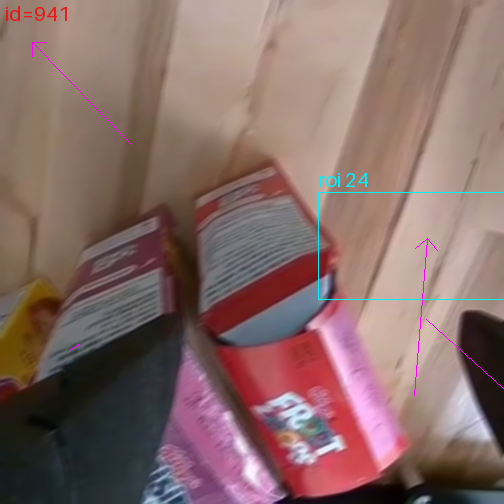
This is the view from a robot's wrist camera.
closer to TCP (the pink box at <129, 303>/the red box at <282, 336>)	red box
